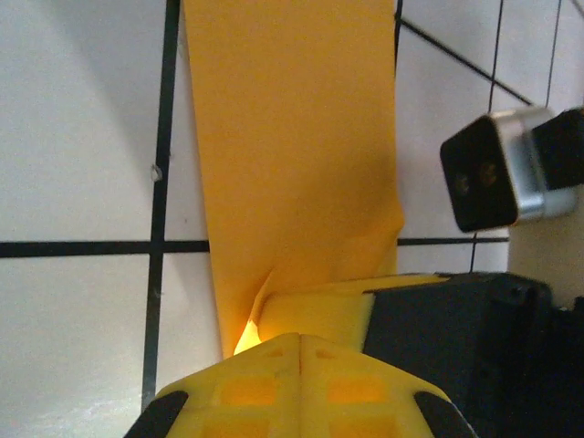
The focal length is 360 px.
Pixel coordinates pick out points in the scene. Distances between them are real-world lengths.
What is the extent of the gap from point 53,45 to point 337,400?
0.10 meters

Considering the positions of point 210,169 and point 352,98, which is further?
point 352,98

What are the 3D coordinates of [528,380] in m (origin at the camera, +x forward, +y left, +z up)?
(0.105, -0.070, -0.047)

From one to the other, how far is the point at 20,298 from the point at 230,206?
0.06 meters

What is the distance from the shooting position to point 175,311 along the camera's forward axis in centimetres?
10.8

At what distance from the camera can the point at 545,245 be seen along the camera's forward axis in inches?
5.10

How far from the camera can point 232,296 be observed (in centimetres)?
11.9

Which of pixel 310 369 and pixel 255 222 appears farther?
pixel 255 222

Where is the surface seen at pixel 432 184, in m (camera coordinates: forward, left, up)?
(0.190, -0.075, 0.019)

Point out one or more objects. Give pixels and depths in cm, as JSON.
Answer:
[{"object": "sheet", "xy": [292, 137], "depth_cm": 12.9}]

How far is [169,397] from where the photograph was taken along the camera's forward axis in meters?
0.06

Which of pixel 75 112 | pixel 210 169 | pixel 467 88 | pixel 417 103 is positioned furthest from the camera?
pixel 467 88

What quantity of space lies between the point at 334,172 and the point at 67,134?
0.09m

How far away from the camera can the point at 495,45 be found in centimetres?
22.0

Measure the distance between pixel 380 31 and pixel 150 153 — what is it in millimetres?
113

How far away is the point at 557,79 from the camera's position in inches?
11.55

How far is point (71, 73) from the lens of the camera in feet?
0.28

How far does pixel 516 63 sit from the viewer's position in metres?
0.24
